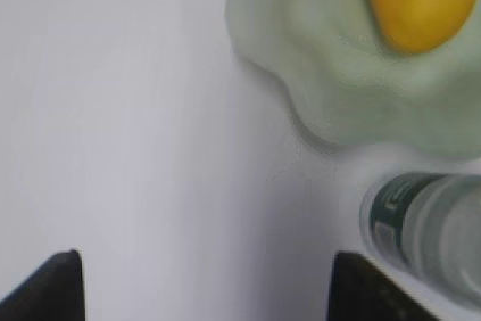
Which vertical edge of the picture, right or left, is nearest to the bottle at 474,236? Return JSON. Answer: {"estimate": "right"}
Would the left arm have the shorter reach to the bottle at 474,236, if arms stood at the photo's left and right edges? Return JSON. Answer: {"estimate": "no"}
